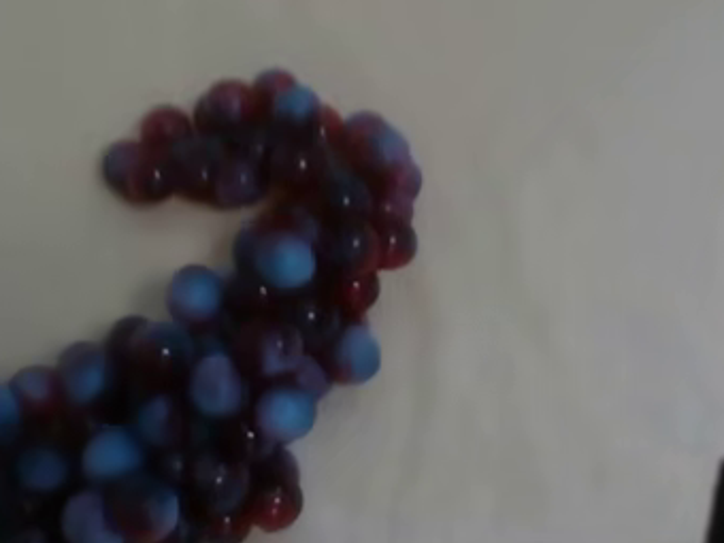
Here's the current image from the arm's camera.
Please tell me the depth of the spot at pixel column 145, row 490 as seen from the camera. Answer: 363 mm
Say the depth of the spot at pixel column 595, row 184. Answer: 446 mm
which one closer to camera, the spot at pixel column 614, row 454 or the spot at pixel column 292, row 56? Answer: The spot at pixel column 614, row 454
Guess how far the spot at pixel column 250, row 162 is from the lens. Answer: 444 mm
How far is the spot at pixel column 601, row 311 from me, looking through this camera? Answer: 427 mm
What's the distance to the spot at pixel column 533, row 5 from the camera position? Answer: 477 mm
